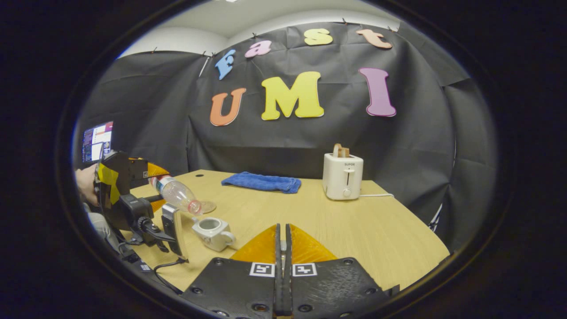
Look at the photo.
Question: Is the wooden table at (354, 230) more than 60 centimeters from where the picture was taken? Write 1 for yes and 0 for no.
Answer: 0

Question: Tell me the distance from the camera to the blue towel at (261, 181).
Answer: The depth is 62.9 centimeters.

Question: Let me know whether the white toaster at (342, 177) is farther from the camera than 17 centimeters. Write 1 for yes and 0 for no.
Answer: 1

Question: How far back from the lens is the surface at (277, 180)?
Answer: That's 64.5 centimeters.

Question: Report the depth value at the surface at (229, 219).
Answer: It's 33.8 centimeters away.

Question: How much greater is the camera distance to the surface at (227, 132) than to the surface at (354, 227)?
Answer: Just about 58.7 centimeters.

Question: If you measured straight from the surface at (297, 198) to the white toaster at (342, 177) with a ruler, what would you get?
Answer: It comes to 16.9 centimeters.

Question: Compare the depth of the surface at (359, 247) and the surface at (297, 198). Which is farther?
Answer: Probably the surface at (297, 198).

